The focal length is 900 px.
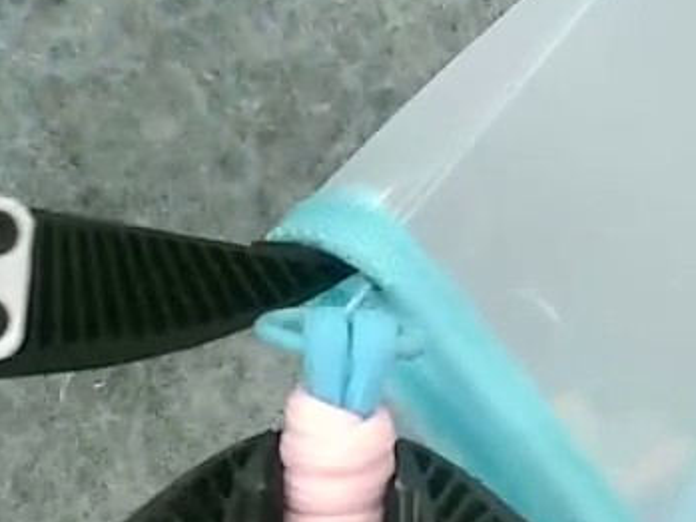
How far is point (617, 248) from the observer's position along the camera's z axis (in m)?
0.268

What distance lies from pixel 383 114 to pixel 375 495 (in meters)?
0.164

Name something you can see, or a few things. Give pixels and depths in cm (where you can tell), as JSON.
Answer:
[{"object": "pouch", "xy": [639, 244], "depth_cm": 27.0}, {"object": "blue cord", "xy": [344, 367]}]

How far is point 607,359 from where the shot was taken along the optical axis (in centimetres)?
26.3

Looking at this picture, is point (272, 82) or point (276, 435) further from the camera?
point (272, 82)

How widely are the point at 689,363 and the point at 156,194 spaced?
6.69 inches

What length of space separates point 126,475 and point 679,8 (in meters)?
0.217

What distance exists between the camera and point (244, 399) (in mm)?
267

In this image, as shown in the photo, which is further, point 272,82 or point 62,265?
point 272,82

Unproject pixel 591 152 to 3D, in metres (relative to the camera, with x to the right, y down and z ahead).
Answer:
(0.072, -0.032, 0.266)

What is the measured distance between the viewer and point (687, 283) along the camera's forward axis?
0.903 feet

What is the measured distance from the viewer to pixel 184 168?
0.873ft

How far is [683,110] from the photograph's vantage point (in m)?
0.275

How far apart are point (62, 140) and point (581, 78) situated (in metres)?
0.150

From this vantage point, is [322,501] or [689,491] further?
[689,491]

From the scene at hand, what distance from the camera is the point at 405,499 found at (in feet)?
0.395

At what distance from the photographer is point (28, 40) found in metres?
0.262

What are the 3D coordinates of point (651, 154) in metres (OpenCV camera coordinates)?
(0.092, -0.032, 0.272)
